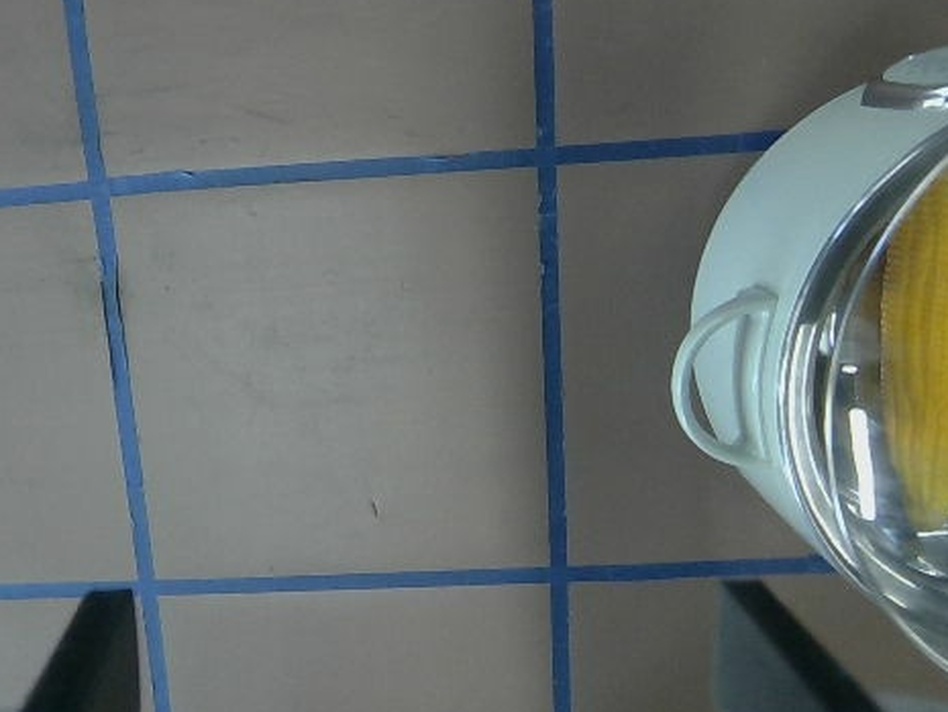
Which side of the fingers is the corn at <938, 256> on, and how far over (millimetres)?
Right by 242 millimetres
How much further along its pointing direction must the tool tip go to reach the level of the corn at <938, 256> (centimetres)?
Roughly 24.6 centimetres
